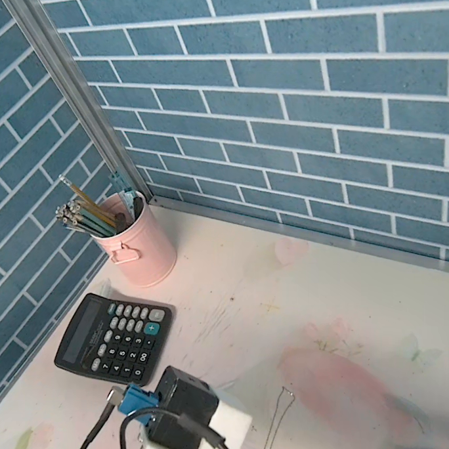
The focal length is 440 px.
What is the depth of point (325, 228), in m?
0.67
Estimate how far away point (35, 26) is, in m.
0.64
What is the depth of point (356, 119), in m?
0.49
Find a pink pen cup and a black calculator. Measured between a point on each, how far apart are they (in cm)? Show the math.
Pink pen cup: pixel (142, 251), depth ~ 66.1 cm
Black calculator: pixel (115, 333), depth ~ 65.1 cm
Difference across the image ~ 11.9 cm
Depth difference = 66.1 - 65.1 = 1.0 cm
Total distance = sqrt(difference across the image**2 + depth difference**2) = sqrt(11.9**2 + 1.0**2) = 11.9 cm
